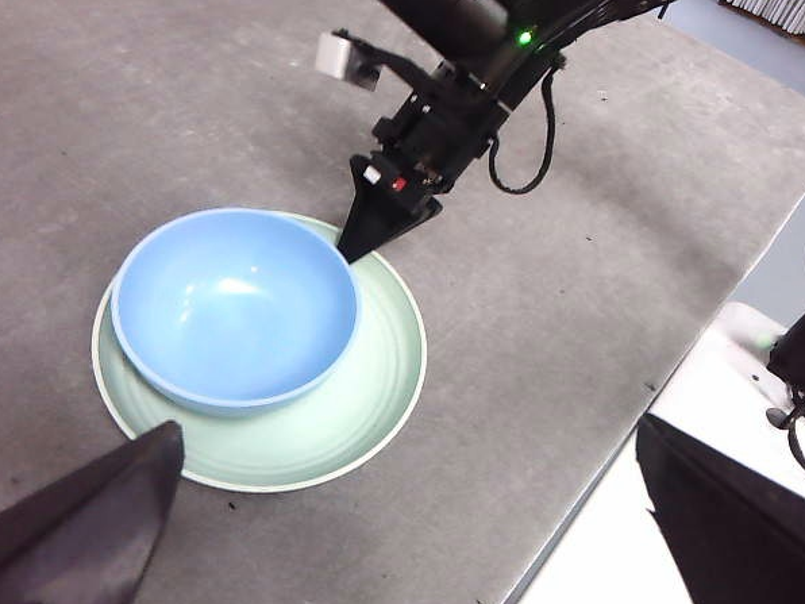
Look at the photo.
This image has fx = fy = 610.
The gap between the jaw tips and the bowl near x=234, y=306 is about 335 mm.
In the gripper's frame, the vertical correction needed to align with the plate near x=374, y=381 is 141 mm down.
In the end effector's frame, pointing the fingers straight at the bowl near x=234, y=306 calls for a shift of 127 mm left and 93 mm down.
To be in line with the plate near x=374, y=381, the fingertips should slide 28 mm left.
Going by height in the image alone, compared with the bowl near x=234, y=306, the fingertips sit lower.
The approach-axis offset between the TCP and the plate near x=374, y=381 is 274 mm.
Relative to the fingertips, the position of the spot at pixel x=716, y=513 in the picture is lower.
